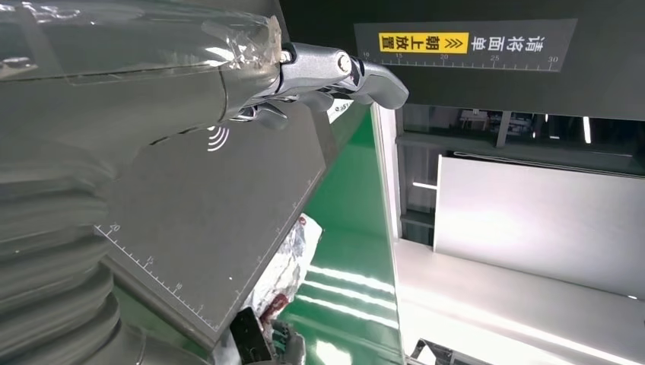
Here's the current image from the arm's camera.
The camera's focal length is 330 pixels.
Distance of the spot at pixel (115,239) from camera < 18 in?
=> yes
